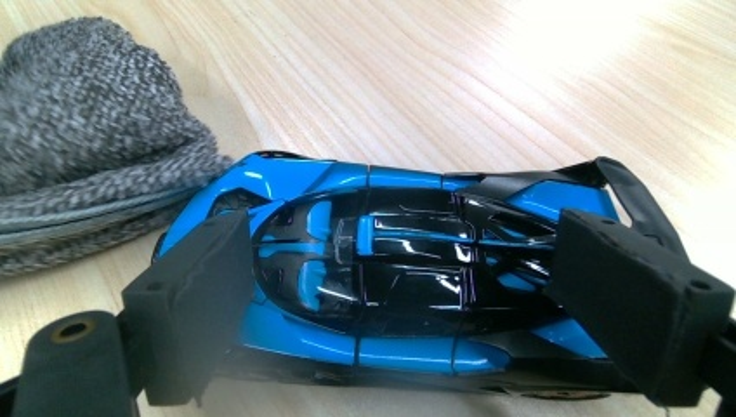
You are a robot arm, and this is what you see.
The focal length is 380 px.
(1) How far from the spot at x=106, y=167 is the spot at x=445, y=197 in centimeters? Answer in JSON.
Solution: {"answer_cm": 10.1}
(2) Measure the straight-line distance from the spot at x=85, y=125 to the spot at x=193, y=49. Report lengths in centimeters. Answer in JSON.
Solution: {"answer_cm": 9.9}
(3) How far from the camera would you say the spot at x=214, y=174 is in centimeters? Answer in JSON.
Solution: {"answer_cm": 11.2}
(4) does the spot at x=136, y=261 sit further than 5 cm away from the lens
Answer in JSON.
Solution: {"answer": true}
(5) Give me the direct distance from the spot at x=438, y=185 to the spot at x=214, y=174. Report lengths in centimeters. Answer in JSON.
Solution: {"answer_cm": 6.6}
